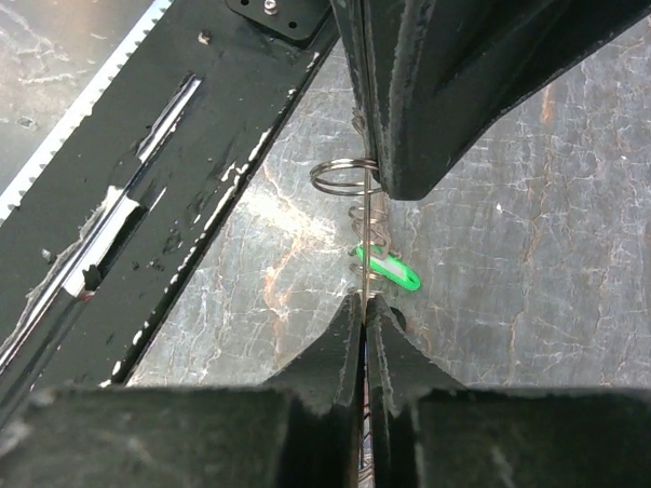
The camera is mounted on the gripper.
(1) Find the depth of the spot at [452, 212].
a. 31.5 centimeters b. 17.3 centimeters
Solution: a
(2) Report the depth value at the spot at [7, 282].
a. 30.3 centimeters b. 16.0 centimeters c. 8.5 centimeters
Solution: a
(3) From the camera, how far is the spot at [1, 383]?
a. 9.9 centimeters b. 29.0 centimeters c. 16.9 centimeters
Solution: b
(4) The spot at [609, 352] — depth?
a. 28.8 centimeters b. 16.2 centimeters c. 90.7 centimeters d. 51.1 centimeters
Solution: a
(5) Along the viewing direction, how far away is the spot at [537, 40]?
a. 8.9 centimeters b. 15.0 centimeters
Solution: a
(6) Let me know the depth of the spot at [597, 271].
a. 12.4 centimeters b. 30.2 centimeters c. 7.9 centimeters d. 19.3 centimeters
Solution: b
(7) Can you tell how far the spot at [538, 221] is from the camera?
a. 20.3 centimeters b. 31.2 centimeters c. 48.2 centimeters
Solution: b
